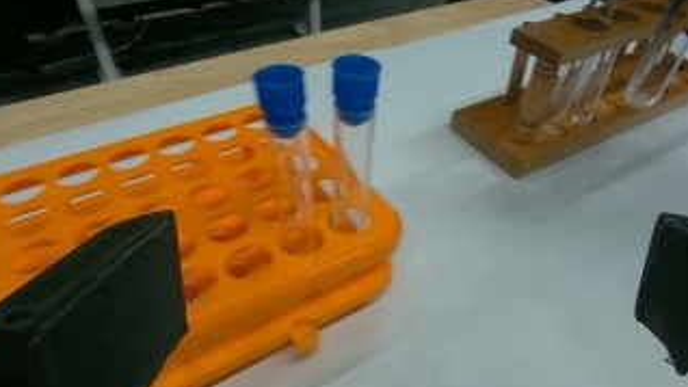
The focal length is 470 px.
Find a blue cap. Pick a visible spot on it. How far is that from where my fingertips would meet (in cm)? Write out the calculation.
Where the fingertips would meet: at (405, 244), depth: about 11.4 cm
Blue cap: at (280, 76), depth: about 14.5 cm
Ahead = object depth - fingertip depth = 14.5 - 11.4 = 3.1 cm
Right of the fingertips: about -3.6 cm
Down from the fingertips: about -5.0 cm
Total distance = sqrt(ahead^2 + right^2 + down^2) = sqrt(3.1^2 + (-3.6)^2 + (-5.0)^2) = 6.9 cm
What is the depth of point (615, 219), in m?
0.276
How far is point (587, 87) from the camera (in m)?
0.302
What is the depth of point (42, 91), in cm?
154.6
